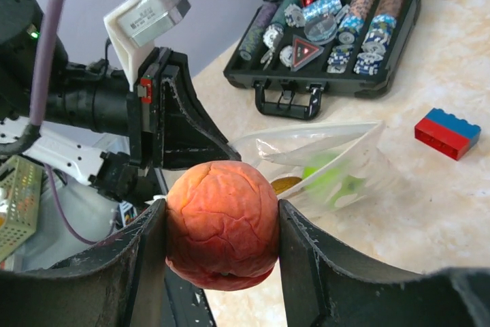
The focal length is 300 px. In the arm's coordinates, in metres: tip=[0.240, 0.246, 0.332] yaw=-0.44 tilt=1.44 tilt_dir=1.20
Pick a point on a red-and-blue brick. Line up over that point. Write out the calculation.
Red-and-blue brick: at (448, 132)
Spot straight below the gripper: (225, 206)
Gap right in the image ≈ 0.181 m
Gap up in the image ≈ 0.178 m
Image right, in the arm's axes = (cos(yaw), sin(yaw)) = (cos(-0.44), sin(-0.44)) = (0.905, -0.426)
Image up, in the arm's axes = (-sin(yaw), cos(yaw)) = (0.426, 0.905)
Move = gap right · image right + gap up · image up = 0.181 · (0.905, -0.426) + 0.178 · (0.426, 0.905) = (0.240, 0.084) m
Target = tip + move = (0.240, 0.246) + (0.240, 0.084) = (0.480, 0.330) m
Length of the move = √(0.240² + 0.084²) = 0.254 m
Lined up before moving (within 0.02 m)? 0.254 ≥ 0.02, so no
